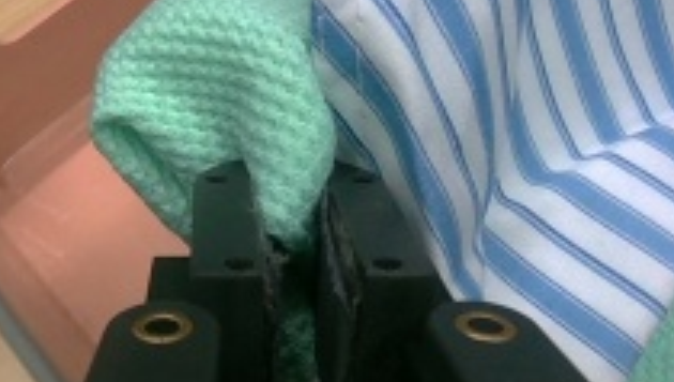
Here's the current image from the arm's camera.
Question: Distance from the surface at [332, 380] to the mint-green waffle-weave towel @ [229, 88]? Tell me briefly.
Answer: Best guess: 4.3 cm.

Question: How far from the camera would you say the surface at [290, 200] is? Tell me briefly.
Answer: Estimated at 9.9 cm.

Question: Could you tell me how far apart the blue-and-white striped cotton cloth @ [595, 88] and the surface at [553, 152] really are? Answer in a sentence.
Answer: It's about 1.3 cm.

Question: At what distance from the camera does the mint-green waffle-weave towel @ [229, 88] appear? Tell me briefly.
Answer: Approximately 10.0 cm.

Question: how far apart the surface at [261, 194] and the surface at [290, 200]
Tell me briefly.
Answer: About 0.5 cm.

Question: How far apart, point to point, are the surface at [662, 165] and the surface at [271, 1]? Answer in a sentence.
Answer: They're about 7.1 cm apart.

Question: how about the surface at [649, 104], is it farther than 8 cm from the camera
Yes or no?
Answer: Yes.

